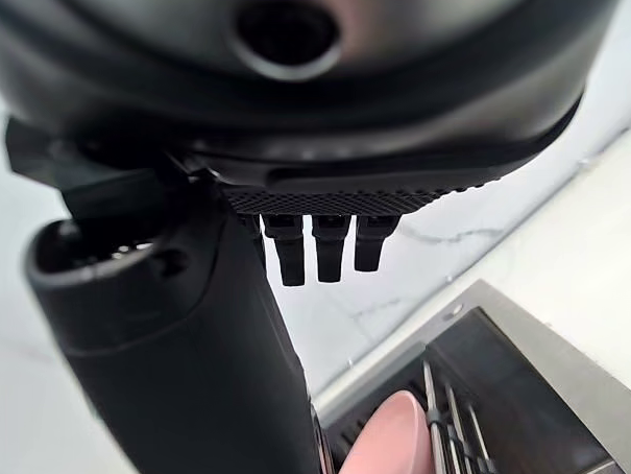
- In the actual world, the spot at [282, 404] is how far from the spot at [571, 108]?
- 87 millimeters.
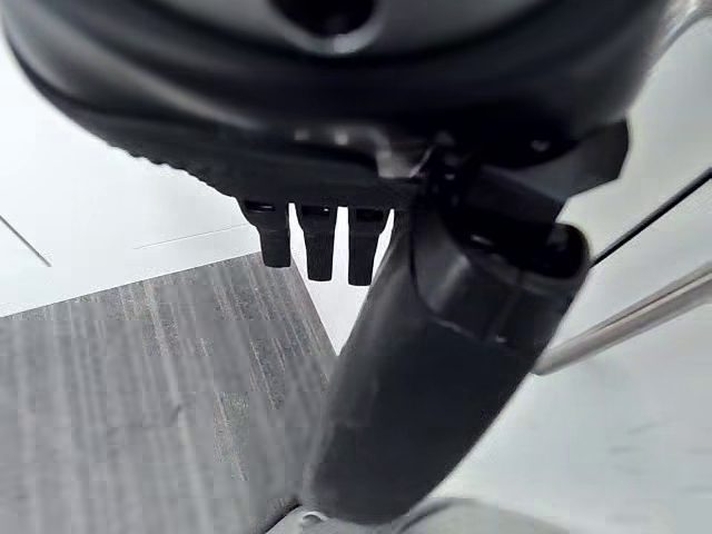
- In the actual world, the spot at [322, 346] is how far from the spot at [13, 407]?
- 521 millimeters.
